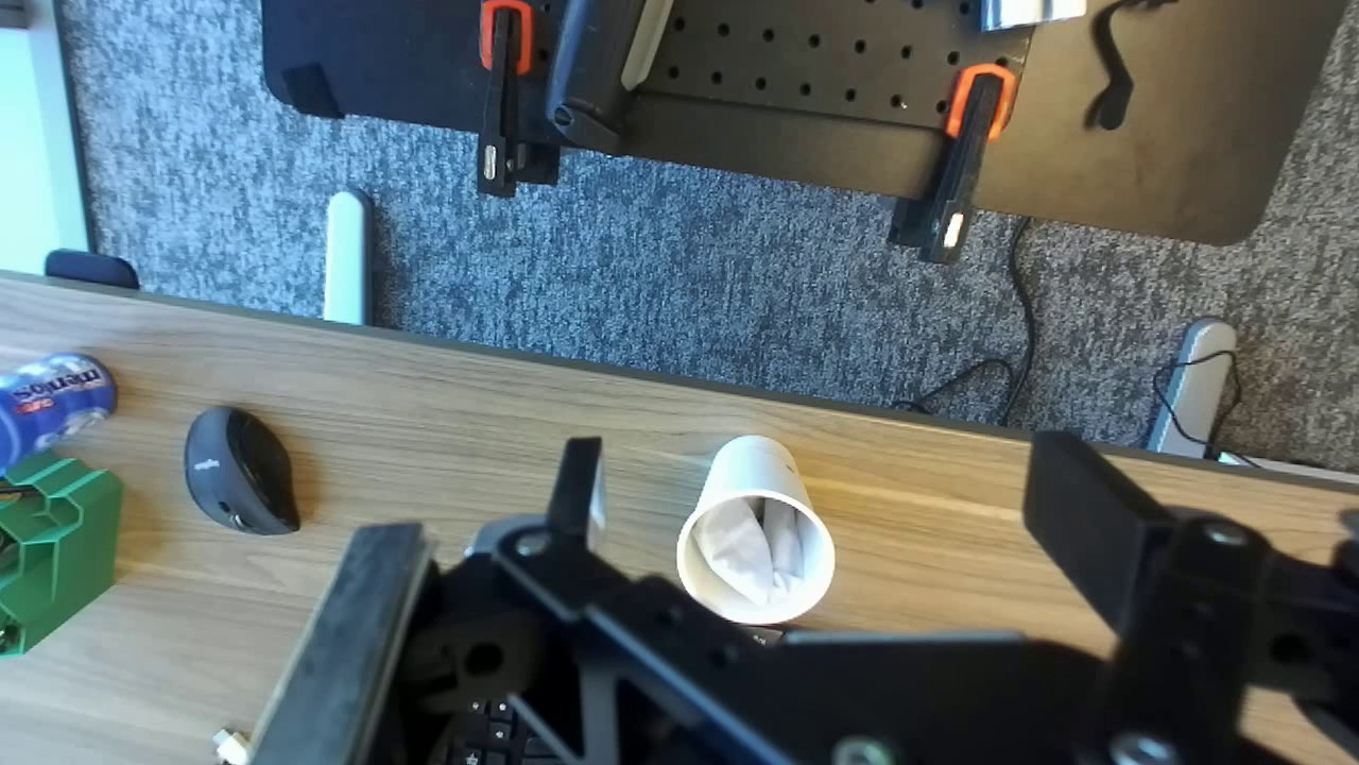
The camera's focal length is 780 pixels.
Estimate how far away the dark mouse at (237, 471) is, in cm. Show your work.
True size ≈ 9.2 cm
Edge pixels: (228, 407), (247, 532)
Size in pixels = √((247 - 228)² + (532 - 407)²) = 126 px
Depth = focal length × true size / size in pixels = 780 × 9.2 / 126 = 57.0 cm
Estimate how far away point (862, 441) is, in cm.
52.6
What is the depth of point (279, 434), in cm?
57.8
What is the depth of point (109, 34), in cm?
122.5
